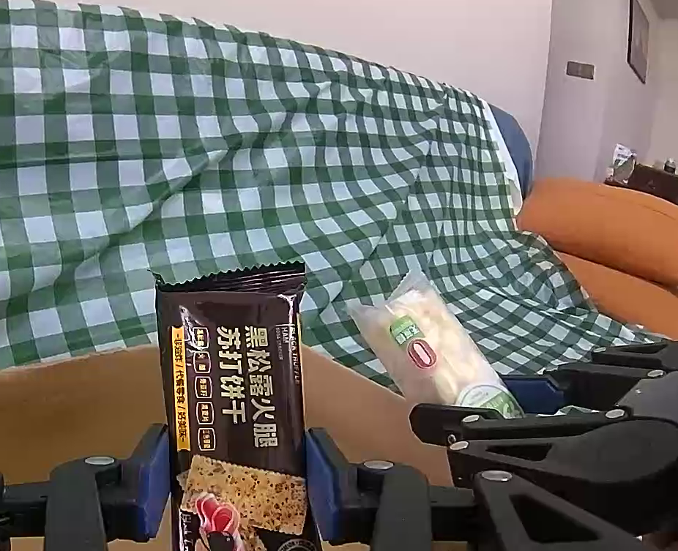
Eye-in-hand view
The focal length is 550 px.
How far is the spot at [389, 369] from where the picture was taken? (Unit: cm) It's about 26.7 centimetres away.
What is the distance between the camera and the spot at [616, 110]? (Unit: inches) Close to 117.4 inches.
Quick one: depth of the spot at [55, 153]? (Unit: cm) Looks like 54.1 centimetres.
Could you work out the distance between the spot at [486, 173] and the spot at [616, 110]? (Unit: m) About 2.320 metres.
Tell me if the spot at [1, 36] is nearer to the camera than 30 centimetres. nope
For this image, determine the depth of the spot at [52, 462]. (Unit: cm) The spot at [52, 462] sits about 35.0 centimetres away.
